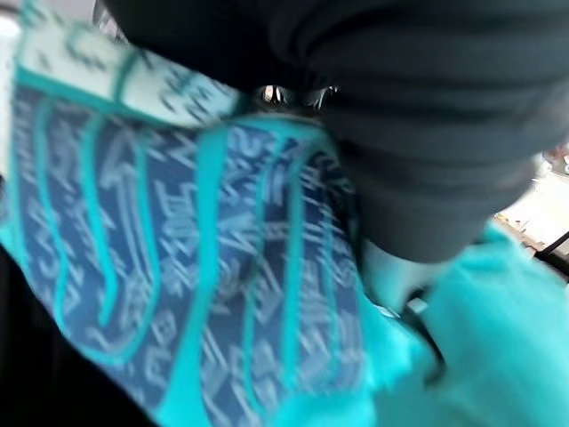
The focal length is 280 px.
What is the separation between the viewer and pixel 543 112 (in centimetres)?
9.3

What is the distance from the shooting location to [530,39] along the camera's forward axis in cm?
7.5

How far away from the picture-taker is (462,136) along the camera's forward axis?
0.314 ft

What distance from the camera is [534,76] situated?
82 millimetres

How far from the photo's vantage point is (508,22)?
73 millimetres

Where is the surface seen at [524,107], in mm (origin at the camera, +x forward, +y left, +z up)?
(91, -76, 40)

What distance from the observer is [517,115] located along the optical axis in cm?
9.3

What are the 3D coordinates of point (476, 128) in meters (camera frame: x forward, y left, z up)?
(0.094, -0.062, 0.034)

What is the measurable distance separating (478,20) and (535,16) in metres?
0.014

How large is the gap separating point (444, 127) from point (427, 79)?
0.017m

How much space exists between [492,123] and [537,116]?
16mm

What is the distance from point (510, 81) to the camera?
0.083 meters

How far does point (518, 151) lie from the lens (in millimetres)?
99

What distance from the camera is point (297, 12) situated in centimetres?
10.0

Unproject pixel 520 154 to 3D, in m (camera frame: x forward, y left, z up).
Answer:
(0.101, -0.083, 0.027)
